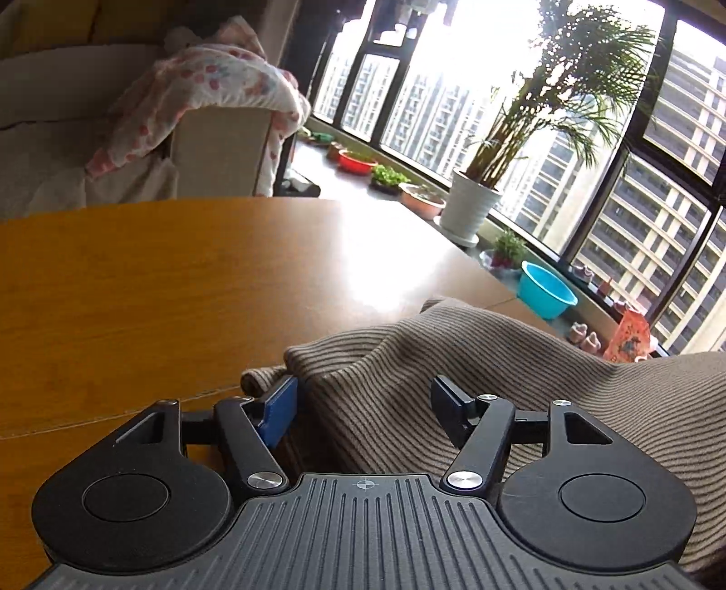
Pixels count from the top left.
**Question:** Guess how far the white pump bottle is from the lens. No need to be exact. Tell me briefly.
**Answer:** There isn't a white pump bottle in this view.

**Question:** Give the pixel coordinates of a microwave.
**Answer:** I don't see any microwave in this image.

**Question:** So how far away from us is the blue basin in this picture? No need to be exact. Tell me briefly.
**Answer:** About 160cm.

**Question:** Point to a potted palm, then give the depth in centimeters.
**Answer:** 472,204, 184cm

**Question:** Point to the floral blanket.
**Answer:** 204,86

